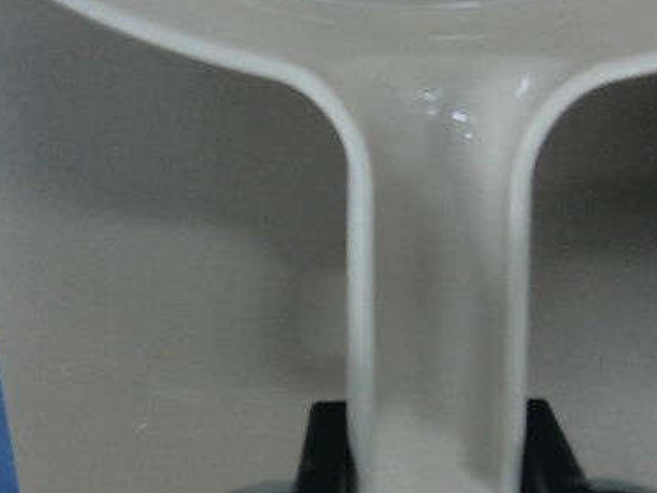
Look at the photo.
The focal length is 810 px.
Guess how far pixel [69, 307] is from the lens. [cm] Pixel [69, 307] sits 22.4 centimetres from the camera.
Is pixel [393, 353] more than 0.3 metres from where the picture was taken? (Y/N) N
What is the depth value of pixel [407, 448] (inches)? The camera is separated from pixel [407, 448] by 6.5 inches.
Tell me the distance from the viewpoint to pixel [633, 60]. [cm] The camera is separated from pixel [633, 60] by 15.1 centimetres.
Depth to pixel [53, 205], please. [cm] Along the camera's viewing axis, pixel [53, 205] is 21.7 centimetres out.
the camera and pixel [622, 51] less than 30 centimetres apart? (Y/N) Y
